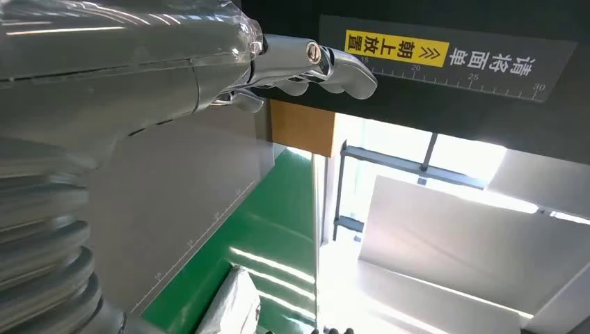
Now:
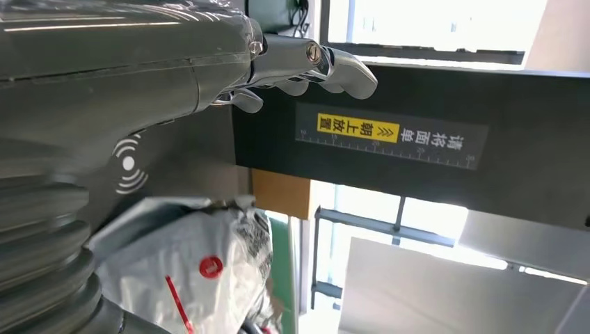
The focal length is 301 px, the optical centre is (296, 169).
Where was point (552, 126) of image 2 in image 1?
out of view
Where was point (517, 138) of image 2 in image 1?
out of view
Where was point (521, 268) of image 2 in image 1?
[552, 213]
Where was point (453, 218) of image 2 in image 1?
[487, 159]
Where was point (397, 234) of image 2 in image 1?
[424, 174]
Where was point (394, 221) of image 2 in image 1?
[422, 160]
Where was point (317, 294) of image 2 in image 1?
[339, 227]
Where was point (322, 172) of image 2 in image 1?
[350, 104]
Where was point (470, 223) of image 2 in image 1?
[506, 166]
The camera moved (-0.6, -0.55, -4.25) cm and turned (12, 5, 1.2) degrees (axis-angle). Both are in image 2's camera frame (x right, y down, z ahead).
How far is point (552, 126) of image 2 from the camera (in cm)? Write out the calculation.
Same point in image 1: out of view, so can't triangulate
Depth by eye ~ 27.6 cm
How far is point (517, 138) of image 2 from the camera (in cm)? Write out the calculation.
Same point in image 1: out of view, so can't triangulate
Depth by eye ~ 29.0 cm
